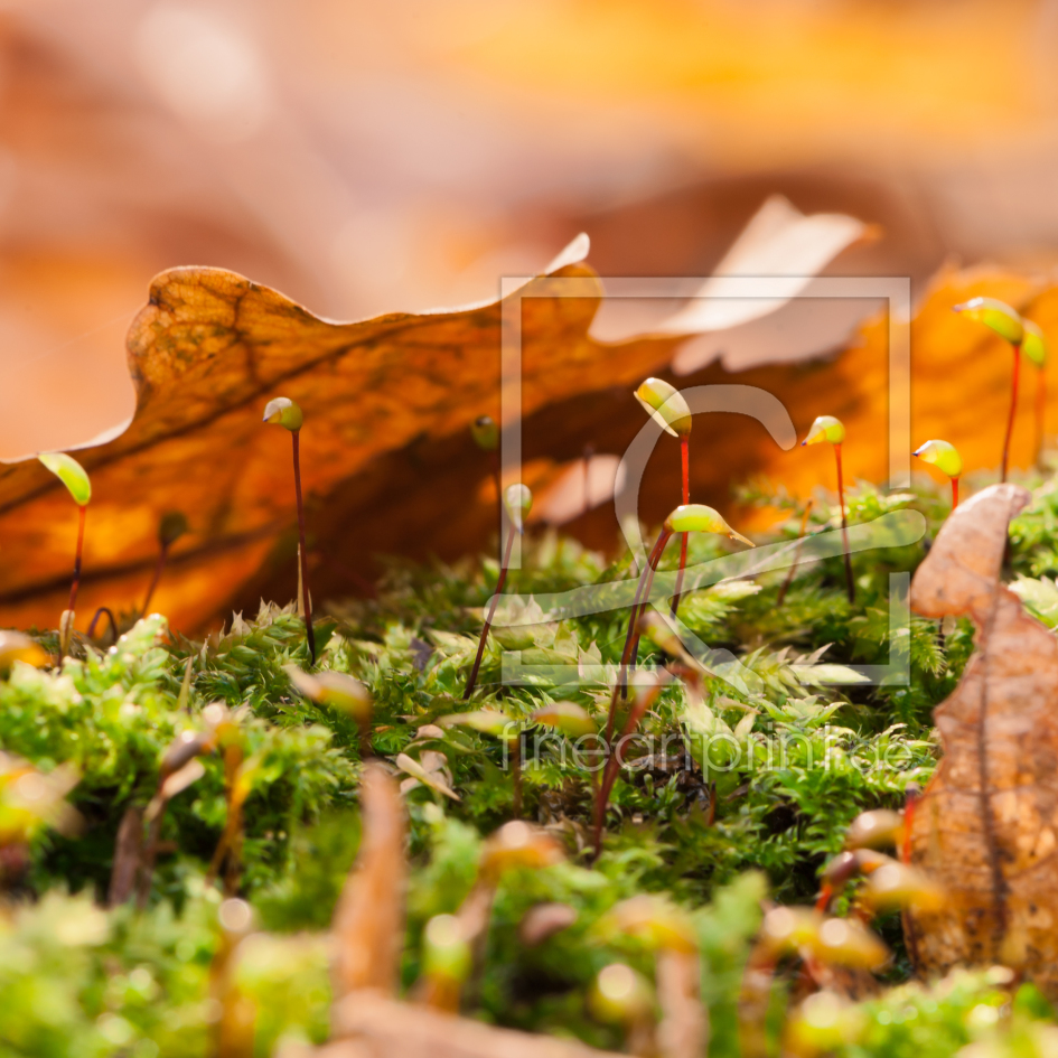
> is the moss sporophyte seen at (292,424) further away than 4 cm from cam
yes
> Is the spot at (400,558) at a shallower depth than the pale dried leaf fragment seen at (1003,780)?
no
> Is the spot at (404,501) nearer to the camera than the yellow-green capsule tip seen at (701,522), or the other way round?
the yellow-green capsule tip seen at (701,522)
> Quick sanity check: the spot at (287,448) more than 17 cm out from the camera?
no
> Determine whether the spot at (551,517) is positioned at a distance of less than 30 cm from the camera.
yes
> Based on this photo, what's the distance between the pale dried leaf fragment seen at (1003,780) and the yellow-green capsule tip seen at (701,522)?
2.3 cm
